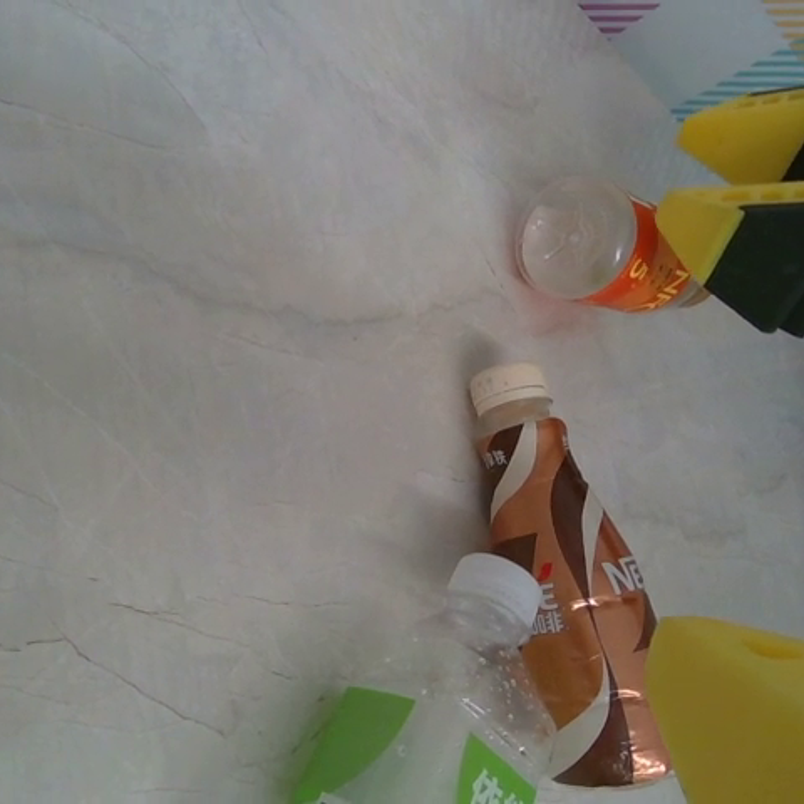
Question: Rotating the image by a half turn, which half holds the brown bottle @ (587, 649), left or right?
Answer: Left

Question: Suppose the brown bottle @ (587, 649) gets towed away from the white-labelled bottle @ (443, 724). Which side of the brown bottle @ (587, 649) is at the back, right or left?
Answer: Left

